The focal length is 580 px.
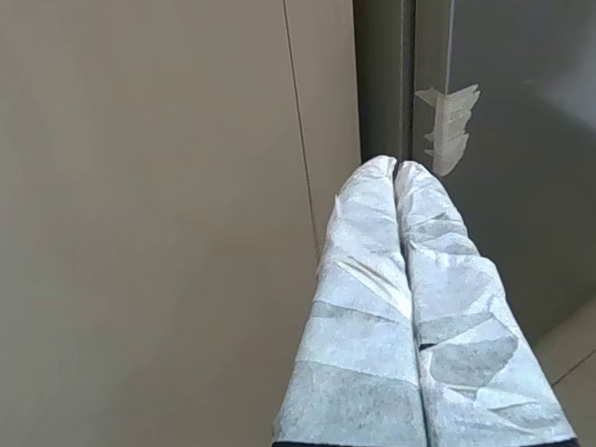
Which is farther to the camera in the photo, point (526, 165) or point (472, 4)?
point (526, 165)

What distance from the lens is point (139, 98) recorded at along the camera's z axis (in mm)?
468

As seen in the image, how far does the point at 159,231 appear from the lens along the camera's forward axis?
0.560 meters

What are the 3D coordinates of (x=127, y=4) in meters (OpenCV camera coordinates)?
(-0.118, -0.153, 0.419)

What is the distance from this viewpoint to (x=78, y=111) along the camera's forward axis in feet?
1.471

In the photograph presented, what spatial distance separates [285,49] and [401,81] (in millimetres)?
128

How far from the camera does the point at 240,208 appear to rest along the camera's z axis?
598 millimetres

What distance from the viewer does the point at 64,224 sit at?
502mm

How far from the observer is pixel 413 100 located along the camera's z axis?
59.1 centimetres

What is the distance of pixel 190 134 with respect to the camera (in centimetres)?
51.4

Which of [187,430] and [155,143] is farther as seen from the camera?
[187,430]

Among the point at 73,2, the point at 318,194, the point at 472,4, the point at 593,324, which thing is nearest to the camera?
the point at 73,2

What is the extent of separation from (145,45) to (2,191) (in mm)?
152

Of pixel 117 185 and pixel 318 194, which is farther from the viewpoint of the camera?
pixel 318 194

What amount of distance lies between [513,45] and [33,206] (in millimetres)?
441

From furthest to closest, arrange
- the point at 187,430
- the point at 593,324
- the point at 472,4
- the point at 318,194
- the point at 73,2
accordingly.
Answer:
1. the point at 593,324
2. the point at 187,430
3. the point at 318,194
4. the point at 472,4
5. the point at 73,2

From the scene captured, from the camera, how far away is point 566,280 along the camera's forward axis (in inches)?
40.63

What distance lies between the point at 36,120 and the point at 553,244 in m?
0.739

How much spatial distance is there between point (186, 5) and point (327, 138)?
0.213 m

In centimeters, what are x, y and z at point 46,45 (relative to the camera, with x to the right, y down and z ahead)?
(-16.8, -12.0, 40.8)

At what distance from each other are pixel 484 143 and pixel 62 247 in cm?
41.6

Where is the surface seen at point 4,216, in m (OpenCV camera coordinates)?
(-0.222, -0.006, 0.469)

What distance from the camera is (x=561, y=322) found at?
3.871 ft
